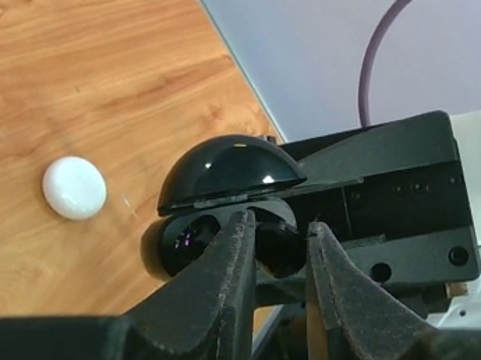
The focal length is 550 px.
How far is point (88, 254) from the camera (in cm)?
41.5
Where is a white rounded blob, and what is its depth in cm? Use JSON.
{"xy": [73, 180], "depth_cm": 40.6}
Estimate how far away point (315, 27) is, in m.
0.753
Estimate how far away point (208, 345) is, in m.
0.066
